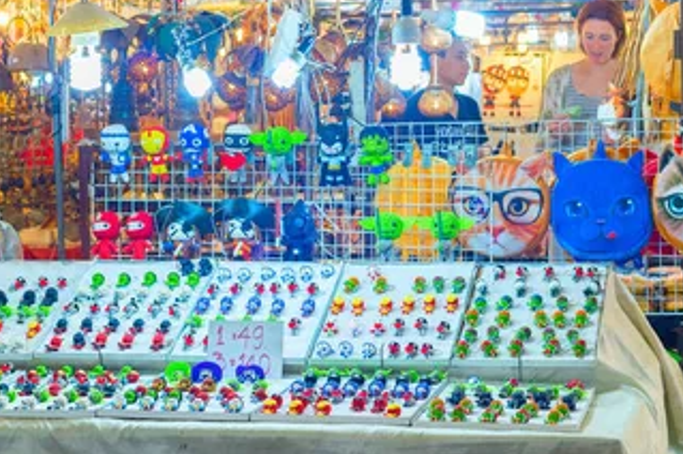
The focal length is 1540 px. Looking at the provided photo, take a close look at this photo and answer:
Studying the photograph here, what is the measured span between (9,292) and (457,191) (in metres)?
1.27

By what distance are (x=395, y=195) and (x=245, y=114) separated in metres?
0.88

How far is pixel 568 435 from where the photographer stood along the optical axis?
10.6 feet

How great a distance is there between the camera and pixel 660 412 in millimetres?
3675

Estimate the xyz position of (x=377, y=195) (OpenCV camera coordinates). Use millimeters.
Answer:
(105, -89, 4445)

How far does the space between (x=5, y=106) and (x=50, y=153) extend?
0.35m

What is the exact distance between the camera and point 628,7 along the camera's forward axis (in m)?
9.88

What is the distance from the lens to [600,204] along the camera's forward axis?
401 centimetres

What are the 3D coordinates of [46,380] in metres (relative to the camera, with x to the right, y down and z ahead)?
(-0.73, 0.38, 3.86)

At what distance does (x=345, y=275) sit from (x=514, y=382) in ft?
2.04

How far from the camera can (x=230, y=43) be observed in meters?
6.63

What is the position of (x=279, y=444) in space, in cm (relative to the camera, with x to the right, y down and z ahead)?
(-14, 47, 339)

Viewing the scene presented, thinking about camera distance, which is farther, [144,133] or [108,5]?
[108,5]

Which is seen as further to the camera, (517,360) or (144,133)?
(144,133)

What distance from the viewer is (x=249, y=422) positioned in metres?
3.47

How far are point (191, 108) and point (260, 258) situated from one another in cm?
157

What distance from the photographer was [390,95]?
6.16m

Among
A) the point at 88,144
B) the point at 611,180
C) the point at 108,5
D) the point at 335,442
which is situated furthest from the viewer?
the point at 108,5

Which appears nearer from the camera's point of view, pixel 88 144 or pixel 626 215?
pixel 626 215

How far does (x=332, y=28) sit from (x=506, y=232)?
2.20 meters

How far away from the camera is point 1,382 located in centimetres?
386

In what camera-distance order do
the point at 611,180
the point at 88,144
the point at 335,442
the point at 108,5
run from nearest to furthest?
the point at 335,442, the point at 611,180, the point at 88,144, the point at 108,5

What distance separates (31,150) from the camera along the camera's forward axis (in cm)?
755
